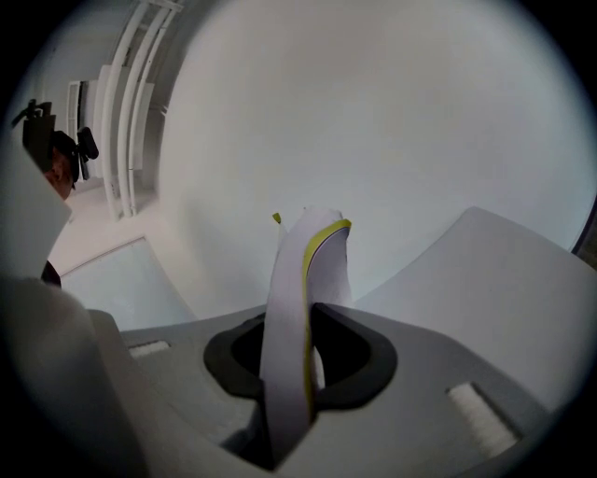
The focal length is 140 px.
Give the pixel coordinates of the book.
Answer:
[303, 281]

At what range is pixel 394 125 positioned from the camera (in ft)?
0.835

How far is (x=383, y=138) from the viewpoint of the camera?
27.4 cm

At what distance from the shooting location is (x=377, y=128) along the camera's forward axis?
0.885 feet
